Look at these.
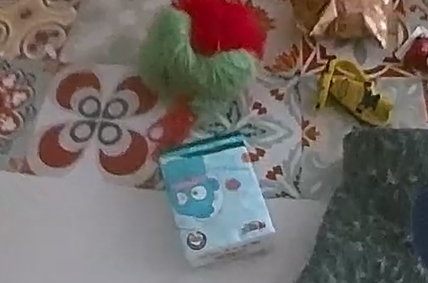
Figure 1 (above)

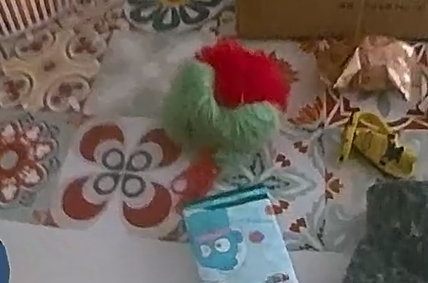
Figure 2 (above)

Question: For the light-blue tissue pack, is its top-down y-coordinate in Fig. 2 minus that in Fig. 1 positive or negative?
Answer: positive

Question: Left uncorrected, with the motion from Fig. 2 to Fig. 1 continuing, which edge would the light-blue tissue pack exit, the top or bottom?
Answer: top

